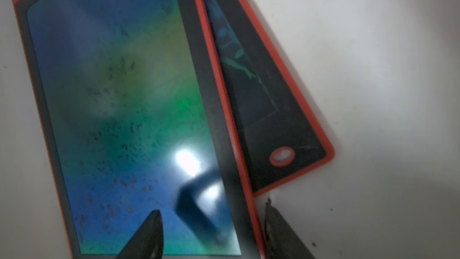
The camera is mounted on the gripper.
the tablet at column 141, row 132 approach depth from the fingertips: 33 mm
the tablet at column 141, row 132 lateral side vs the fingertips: left
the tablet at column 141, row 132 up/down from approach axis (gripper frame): up: 26 mm
